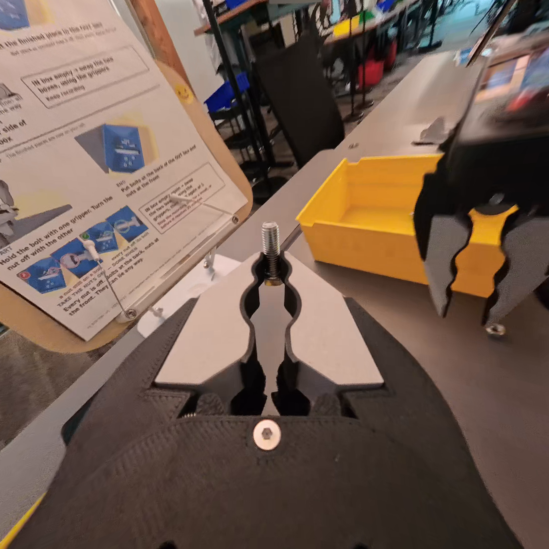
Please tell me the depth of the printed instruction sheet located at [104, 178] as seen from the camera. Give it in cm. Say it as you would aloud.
twenty-seven centimetres

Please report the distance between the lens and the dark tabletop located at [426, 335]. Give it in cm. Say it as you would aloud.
thirty centimetres

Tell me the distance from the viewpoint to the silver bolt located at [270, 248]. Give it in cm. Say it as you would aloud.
thirteen centimetres

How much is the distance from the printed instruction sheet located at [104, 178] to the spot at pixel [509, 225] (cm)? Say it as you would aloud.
thirty-eight centimetres

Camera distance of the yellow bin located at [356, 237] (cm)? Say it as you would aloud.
thirty-four centimetres

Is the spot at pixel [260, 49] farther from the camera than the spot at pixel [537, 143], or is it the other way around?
the spot at pixel [260, 49]

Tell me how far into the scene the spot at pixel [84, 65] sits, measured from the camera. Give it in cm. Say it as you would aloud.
twenty-five centimetres

